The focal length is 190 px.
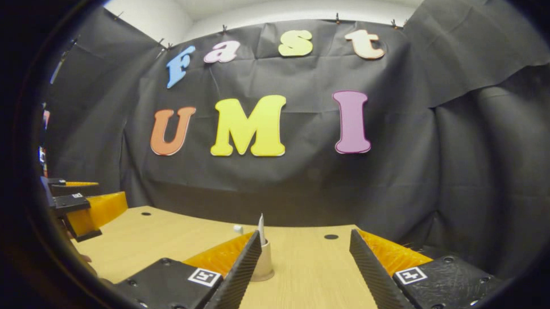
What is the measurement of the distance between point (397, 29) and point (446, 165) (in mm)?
969

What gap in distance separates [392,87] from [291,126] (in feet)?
1.710

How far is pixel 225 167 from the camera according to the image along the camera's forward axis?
2.668ft

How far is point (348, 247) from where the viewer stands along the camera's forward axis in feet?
1.597

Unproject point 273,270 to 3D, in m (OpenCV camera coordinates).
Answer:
(-0.019, 0.343, 0.389)

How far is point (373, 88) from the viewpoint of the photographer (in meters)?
0.675

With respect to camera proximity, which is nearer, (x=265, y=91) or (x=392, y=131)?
(x=392, y=131)

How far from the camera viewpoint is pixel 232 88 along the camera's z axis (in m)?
0.880

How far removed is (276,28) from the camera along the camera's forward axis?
2.952 feet

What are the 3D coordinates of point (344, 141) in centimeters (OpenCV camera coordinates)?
(27.7, -6.1, 68.5)

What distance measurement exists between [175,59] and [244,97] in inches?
32.57

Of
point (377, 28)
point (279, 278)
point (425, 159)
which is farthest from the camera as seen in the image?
point (377, 28)

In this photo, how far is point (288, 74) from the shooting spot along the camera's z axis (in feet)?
2.735

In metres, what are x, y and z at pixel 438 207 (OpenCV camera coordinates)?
(0.707, 0.277, 0.532)

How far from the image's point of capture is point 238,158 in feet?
2.652

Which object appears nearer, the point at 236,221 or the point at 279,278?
the point at 279,278

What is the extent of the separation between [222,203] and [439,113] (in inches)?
43.97

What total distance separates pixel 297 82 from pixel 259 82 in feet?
0.652

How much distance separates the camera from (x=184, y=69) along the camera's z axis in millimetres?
1006

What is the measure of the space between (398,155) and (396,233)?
0.401 m

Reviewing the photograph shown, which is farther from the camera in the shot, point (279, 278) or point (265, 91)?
point (265, 91)

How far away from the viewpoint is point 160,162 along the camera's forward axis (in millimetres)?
907

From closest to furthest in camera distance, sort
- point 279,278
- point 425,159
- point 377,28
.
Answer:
point 279,278, point 425,159, point 377,28
